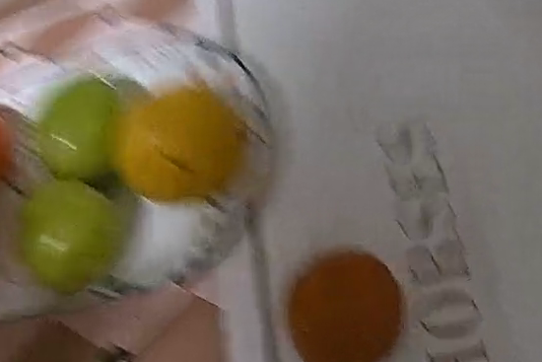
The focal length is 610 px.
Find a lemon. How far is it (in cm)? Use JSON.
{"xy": [178, 142], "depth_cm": 27.4}
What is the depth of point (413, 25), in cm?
33.9
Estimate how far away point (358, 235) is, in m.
0.304
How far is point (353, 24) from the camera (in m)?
0.349
